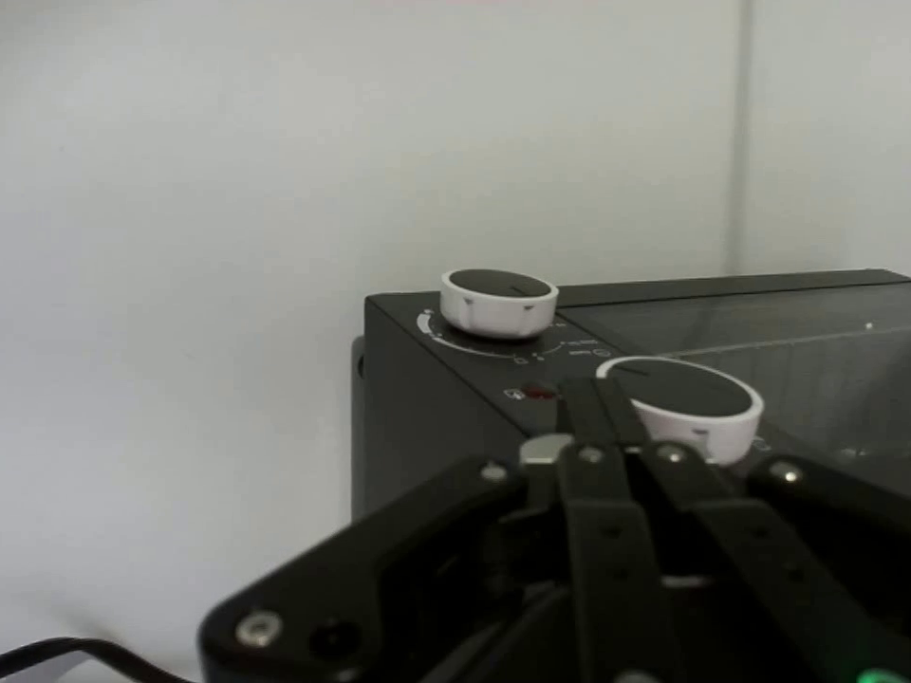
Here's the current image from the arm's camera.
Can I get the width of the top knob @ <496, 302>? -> It measures about 3.8 centimeters.
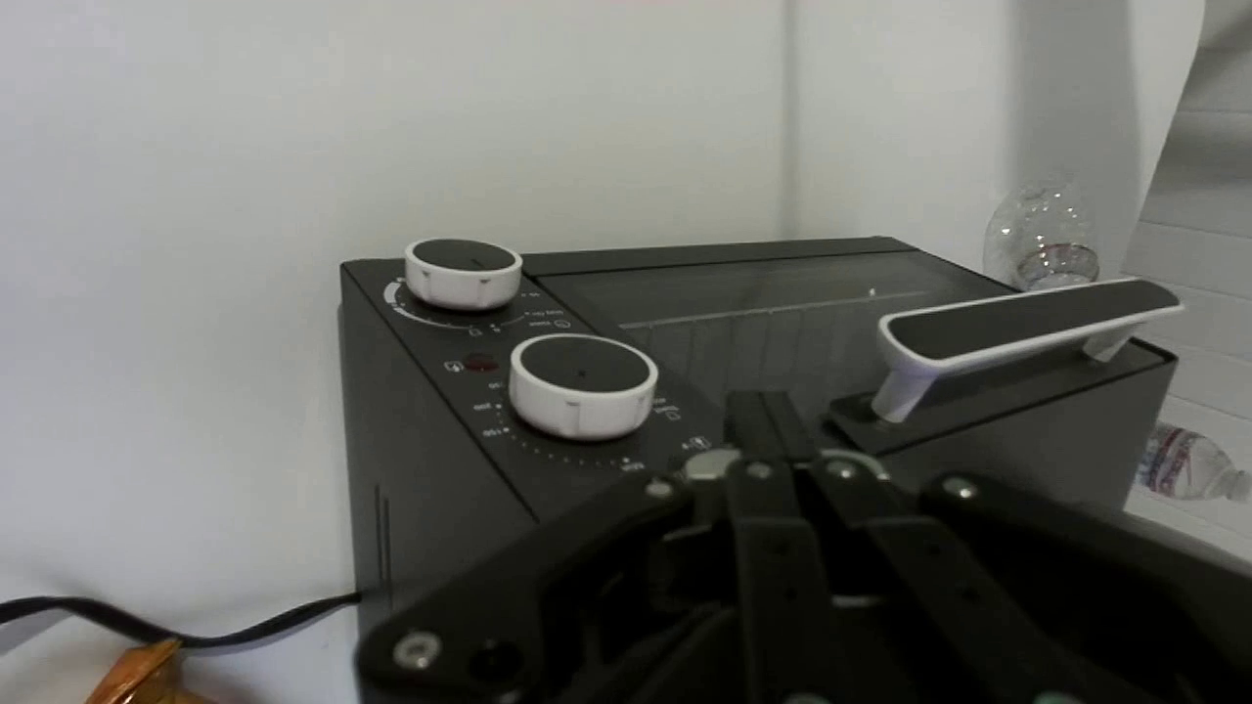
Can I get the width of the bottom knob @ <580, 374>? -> It measures about 3.8 centimeters.
